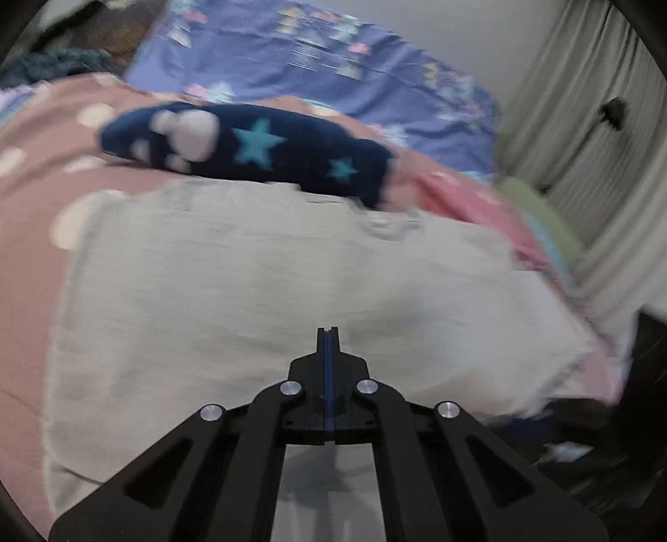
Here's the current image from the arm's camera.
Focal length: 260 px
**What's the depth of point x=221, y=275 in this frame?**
Maybe 14.4 centimeters.

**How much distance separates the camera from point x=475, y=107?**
Roughly 86.9 centimeters.

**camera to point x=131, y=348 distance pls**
It's 9.4 centimeters away.

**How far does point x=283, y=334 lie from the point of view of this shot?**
Close to 13.5 centimeters.

